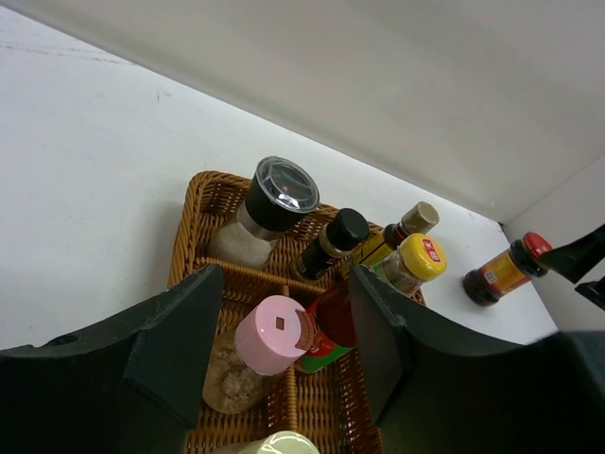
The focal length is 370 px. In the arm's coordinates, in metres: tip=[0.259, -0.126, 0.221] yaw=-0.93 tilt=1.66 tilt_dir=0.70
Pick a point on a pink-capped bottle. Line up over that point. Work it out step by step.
Pink-capped bottle: pixel (252, 354)
Spot straight below the gripper: (151, 425)
Gap right in the image: about 0.035 m
Gap up in the image: about 0.022 m
Image right, in the arm's axes = (cos(yaw), sin(yaw)) = (cos(-0.93), sin(-0.93)) = (0.598, -0.802)
Image up, in the arm's axes = (-sin(yaw), cos(yaw)) = (0.802, 0.598)
Move = gap right * image right + gap up * image up = 0.035 * (0.598, -0.802) + 0.022 * (0.802, 0.598) = (0.039, -0.015) m
Target = tip + move = (0.259, -0.126) + (0.039, -0.015) = (0.298, -0.141) m
Length of the move = sqrt(0.039^2 + (-0.015)^2) = 0.042 m
Lined up before moving (within 0.02 m)? 0.042 >= 0.02, so no
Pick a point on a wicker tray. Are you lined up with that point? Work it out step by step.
Wicker tray: pixel (322, 406)
Spot straight below the gripper: (151, 425)
Gap right in the image: about 0.149 m
Gap up in the image: about 0.038 m
Image right, in the arm's axes = (cos(yaw), sin(yaw)) = (cos(-0.93), sin(-0.93)) = (0.598, -0.802)
Image up, in the arm's axes = (-sin(yaw), cos(yaw)) = (0.802, 0.598)
Move = gap right * image right + gap up * image up = 0.149 * (0.598, -0.802) + 0.038 * (0.802, 0.598) = (0.120, -0.097) m
Target = tip + move = (0.259, -0.126) + (0.120, -0.097) = (0.379, -0.223) m
Length of the move = sqrt(0.120^2 + (-0.097)^2) = 0.154 m
Lined up (within 0.02 m)? 0.154 >= 0.02, so no
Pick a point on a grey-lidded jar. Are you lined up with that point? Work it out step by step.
Grey-lidded jar: pixel (285, 193)
Spot straight below the gripper: (151, 425)
Gap right in the image: about 0.034 m
Gap up in the image: about 0.147 m
Image right, in the arm's axes = (cos(yaw), sin(yaw)) = (cos(-0.93), sin(-0.93)) = (0.598, -0.802)
Image up, in the arm's axes = (-sin(yaw), cos(yaw)) = (0.802, 0.598)
Move = gap right * image right + gap up * image up = 0.034 * (0.598, -0.802) + 0.147 * (0.802, 0.598) = (0.138, 0.061) m
Target = tip + move = (0.259, -0.126) + (0.138, 0.061) = (0.397, -0.065) m
Length of the move = sqrt(0.138^2 + 0.061^2) = 0.151 m
Lined up (within 0.02 m)? 0.151 >= 0.02, so no
